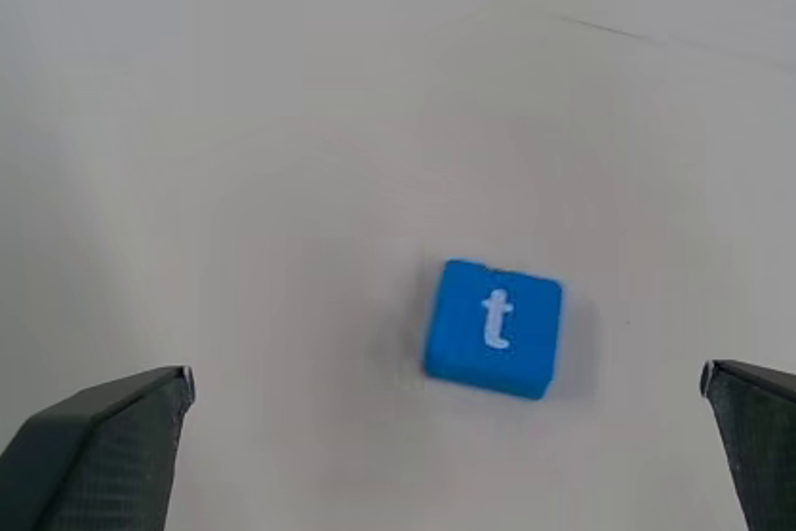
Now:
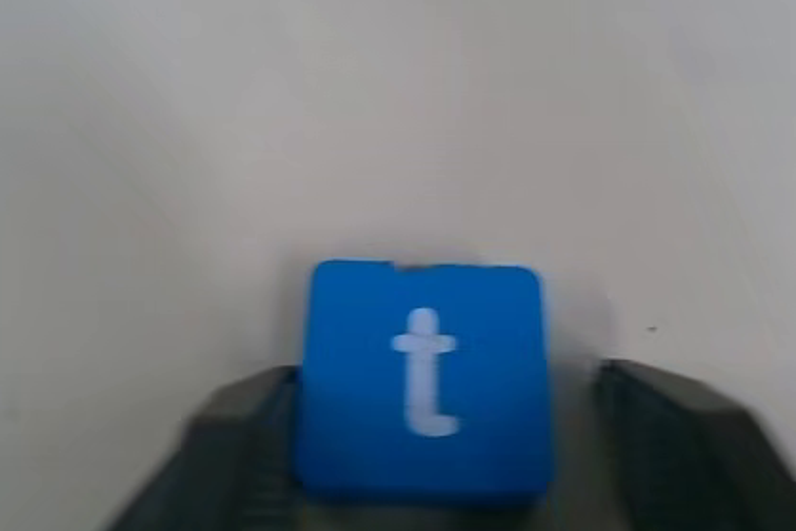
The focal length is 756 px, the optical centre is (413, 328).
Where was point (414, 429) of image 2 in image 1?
[488, 343]
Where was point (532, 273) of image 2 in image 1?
[559, 285]
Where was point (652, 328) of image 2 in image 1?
[613, 319]
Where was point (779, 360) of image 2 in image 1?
[678, 341]
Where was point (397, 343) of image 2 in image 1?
[484, 303]
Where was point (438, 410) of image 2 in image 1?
[501, 336]
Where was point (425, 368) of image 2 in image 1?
[497, 316]
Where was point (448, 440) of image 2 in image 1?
[503, 351]
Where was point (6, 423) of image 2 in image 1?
[277, 320]
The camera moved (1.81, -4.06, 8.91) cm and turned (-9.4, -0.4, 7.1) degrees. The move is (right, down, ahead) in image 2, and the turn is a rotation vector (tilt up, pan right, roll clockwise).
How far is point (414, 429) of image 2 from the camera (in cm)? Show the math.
Match in image 1: (488, 343)
Lens distortion: small
With the camera's turn undone = (488, 343) rotated by (9.4, 0.4, -7.1) degrees = (488, 209)
Disparity in y = 209 − 429 = -220 px
Pixels from centre = 209 − 328 = -119 px
Depth = (focal length × move down − pixels from centre × move ahead) ÷ disparity = (756 × (-4.06) − (-119) × 8.91) ÷ (-220) = (-3069.36 − (-1060.29)) ÷ (-220) = -2009.07 ÷ (-220) = 9.1 cm
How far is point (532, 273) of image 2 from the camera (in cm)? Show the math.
Match in image 1: (559, 285)
Lens distortion: small
With the camera's turn undone = (559, 285) rotated by (9.4, 0.4, -7.1) degrees = (554, 140)
Disparity in y = 140 − 273 = -133 px
Pixels from centre = 140 − 328 = -188 px
Depth = (focal length × move down − pixels from centre × move ahead) ÷ disparity = (756 × (-4.06) − (-188) × 8.91) ÷ (-133) = (-3069.36 − (-1675.08)) ÷ (-133) = -1394.28 ÷ (-133) = 10.5 cm
